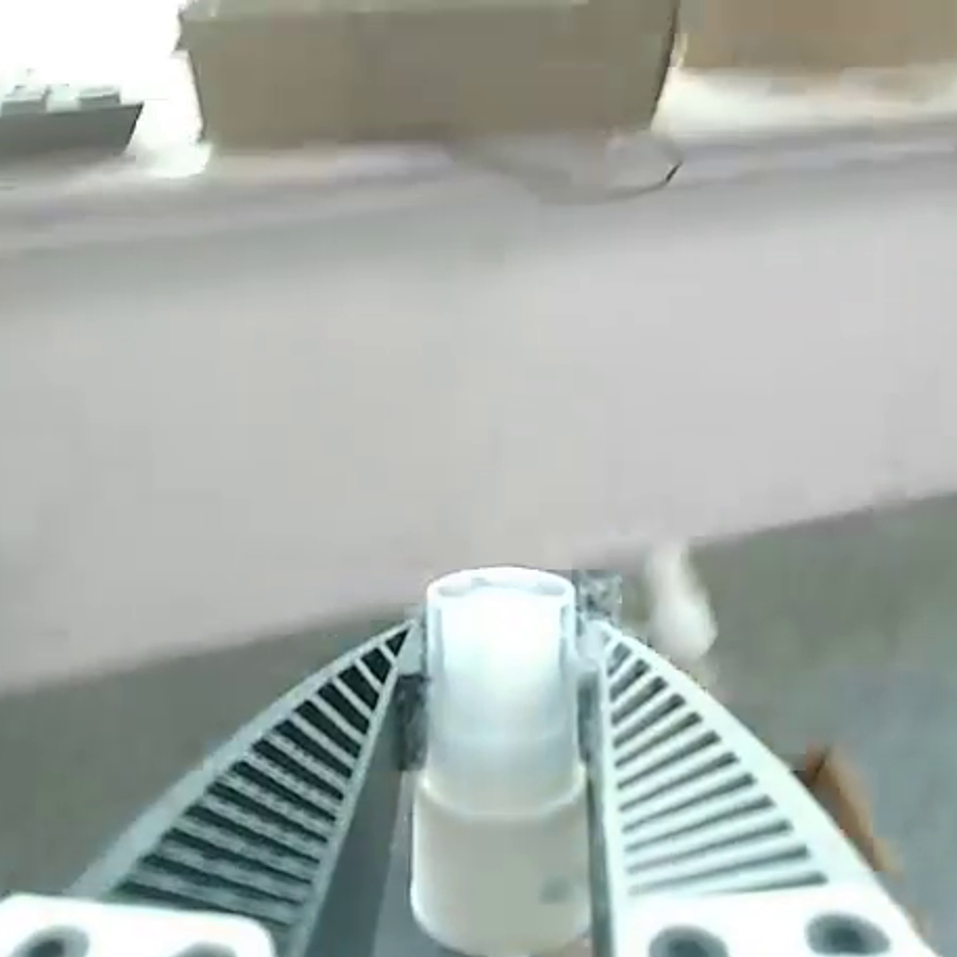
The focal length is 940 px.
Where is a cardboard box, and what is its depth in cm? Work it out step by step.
Pixel: (325, 72)
Endpoints: (193, 74), (664, 74)
Span in the image = 664 - 193 = 471 px
Real span ~ 17.9 cm
Depth = focal length * real span / span in the image = 940 * 17.9 / 471 = 35.7 cm
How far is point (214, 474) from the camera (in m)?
0.484
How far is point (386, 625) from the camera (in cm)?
55.2
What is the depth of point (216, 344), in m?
0.446
